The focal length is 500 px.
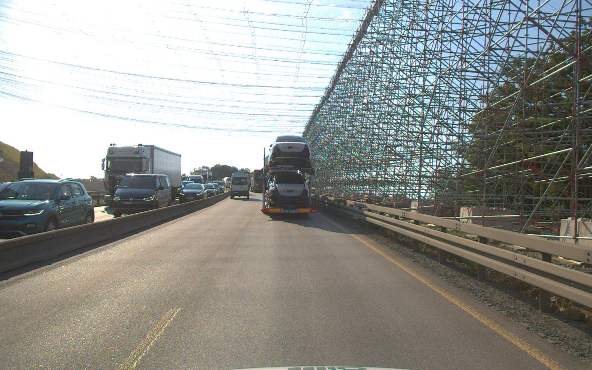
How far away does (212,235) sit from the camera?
15.2m

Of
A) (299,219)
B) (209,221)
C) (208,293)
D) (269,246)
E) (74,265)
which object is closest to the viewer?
(208,293)

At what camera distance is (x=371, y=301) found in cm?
665

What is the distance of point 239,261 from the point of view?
9.83 metres

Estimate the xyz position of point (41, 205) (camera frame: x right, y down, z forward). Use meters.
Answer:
(-6.16, 0.52, 11.84)

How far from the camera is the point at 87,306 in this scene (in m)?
6.23

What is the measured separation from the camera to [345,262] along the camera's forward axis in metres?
10.0

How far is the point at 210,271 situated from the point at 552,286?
18.3 feet

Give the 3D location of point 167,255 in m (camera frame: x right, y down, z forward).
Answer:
(-2.89, 1.52, 10.82)

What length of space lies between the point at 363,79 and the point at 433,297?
4292 centimetres

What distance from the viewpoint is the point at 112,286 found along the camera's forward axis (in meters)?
7.39

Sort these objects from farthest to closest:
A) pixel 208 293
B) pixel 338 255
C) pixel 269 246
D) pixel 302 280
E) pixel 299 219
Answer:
pixel 299 219 → pixel 269 246 → pixel 338 255 → pixel 302 280 → pixel 208 293

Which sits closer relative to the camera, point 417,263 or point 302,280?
point 302,280

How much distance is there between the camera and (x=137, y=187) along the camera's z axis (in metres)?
23.3

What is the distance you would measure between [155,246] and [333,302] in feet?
22.8

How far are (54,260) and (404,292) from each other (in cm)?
696

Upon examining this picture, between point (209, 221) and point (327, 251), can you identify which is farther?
point (209, 221)

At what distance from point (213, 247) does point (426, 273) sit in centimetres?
541

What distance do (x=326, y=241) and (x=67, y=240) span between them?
650 centimetres

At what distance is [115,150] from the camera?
31514 millimetres

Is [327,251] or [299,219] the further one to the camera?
[299,219]

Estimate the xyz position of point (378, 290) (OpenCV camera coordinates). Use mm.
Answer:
(1149, 1539, 7380)

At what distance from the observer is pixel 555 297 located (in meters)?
6.26
